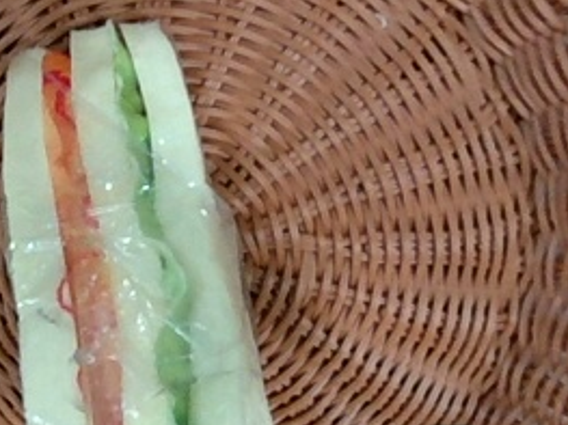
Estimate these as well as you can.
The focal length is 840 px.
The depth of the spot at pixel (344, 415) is 26.8 cm.
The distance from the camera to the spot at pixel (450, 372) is 26.7 cm.
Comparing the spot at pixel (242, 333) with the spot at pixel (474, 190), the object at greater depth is the spot at pixel (474, 190).
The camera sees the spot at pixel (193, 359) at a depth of 17.8 cm.
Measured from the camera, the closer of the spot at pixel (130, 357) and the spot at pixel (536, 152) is the spot at pixel (130, 357).
